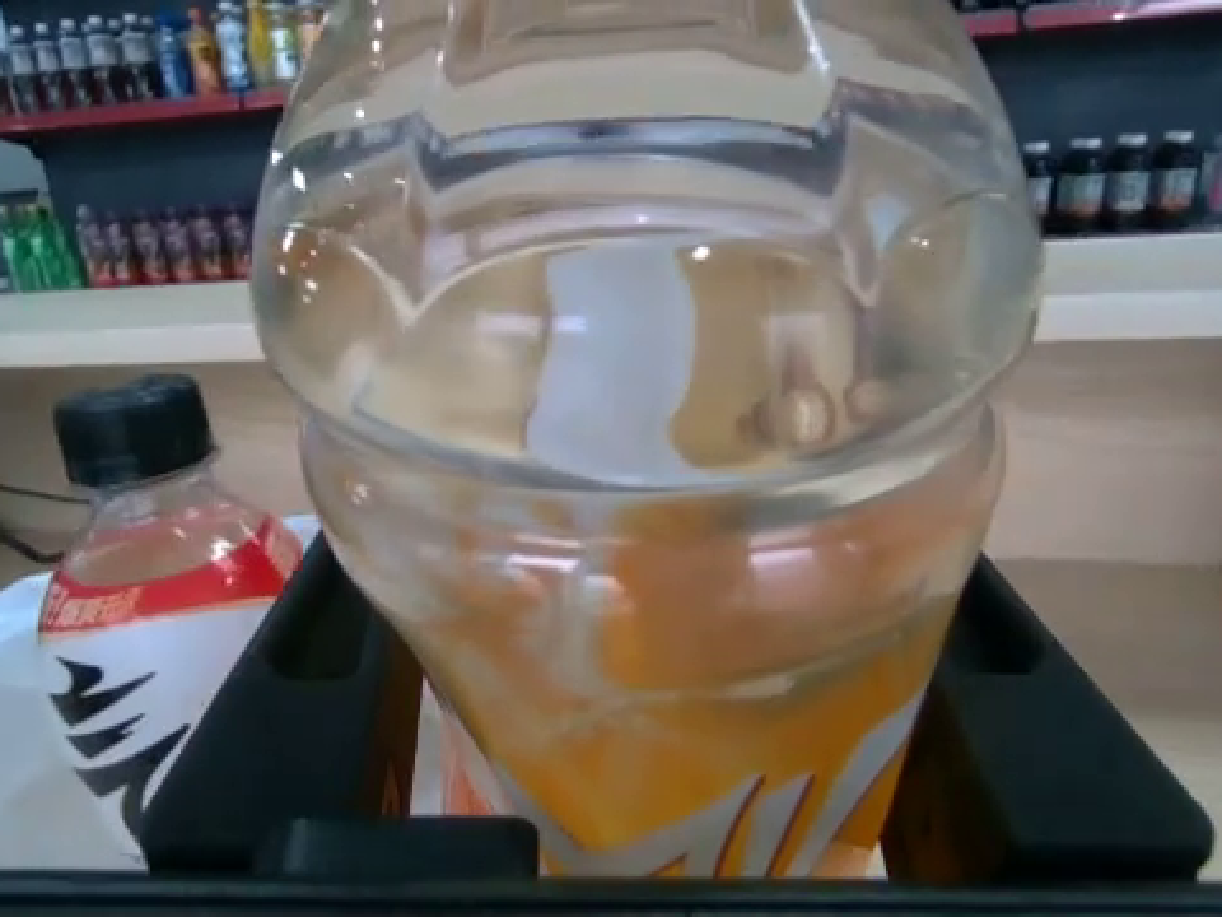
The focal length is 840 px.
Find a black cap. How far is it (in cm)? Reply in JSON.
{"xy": [136, 429], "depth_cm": 17.4}
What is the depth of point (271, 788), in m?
0.070
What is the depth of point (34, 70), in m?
1.699
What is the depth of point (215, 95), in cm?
173.0
